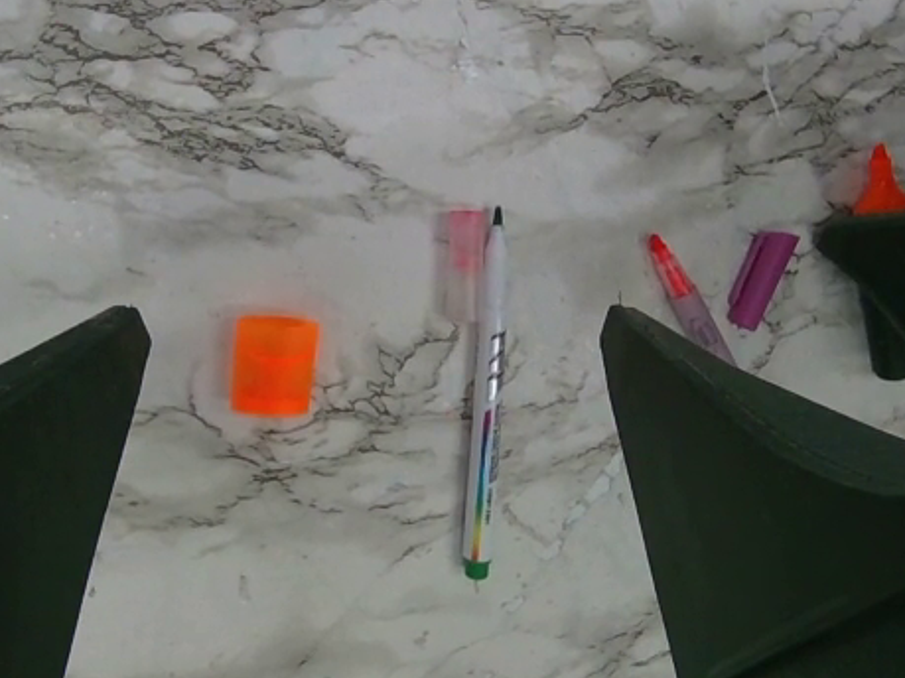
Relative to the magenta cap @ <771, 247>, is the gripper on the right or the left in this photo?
left

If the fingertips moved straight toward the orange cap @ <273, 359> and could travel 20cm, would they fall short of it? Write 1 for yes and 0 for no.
0

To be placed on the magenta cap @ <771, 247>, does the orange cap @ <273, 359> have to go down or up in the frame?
up

